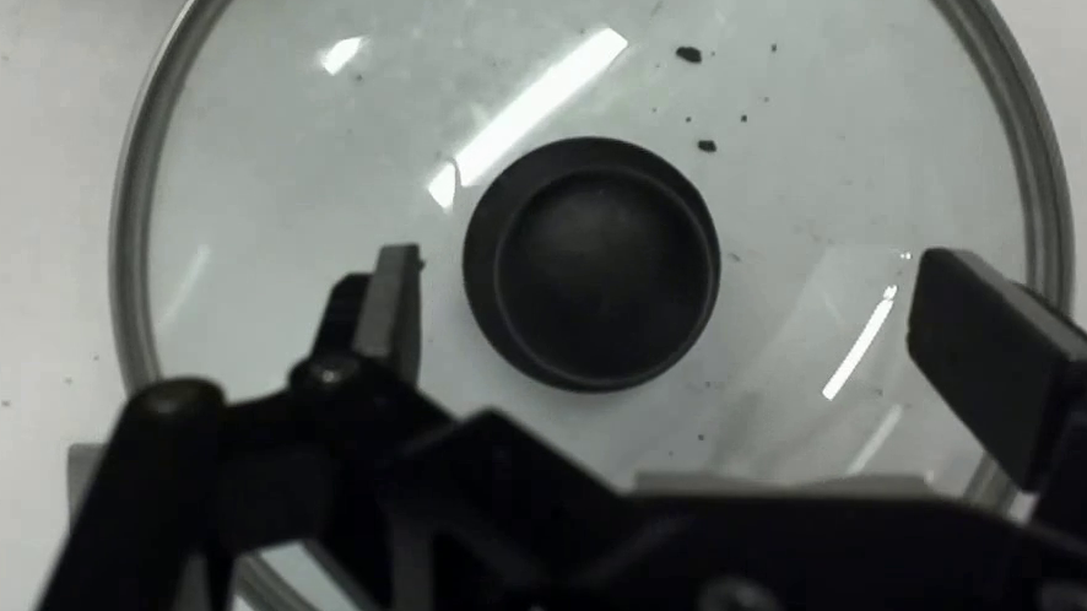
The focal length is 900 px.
Q1. width of the round black knob (inches)?
A1. 2.2 in.

